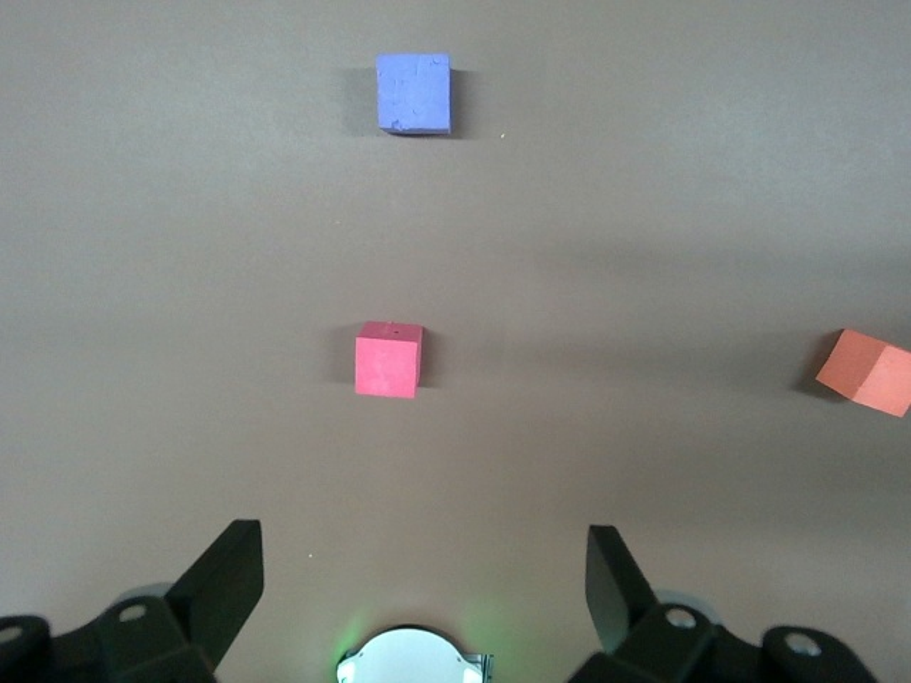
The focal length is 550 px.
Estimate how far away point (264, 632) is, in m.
0.711
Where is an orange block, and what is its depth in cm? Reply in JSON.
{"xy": [869, 370], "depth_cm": 53.6}
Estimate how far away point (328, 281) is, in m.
0.573
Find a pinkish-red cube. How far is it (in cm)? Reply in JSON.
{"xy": [387, 347], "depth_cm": 53.4}
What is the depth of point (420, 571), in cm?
68.1
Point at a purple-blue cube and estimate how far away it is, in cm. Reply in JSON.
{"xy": [413, 81], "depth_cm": 46.4}
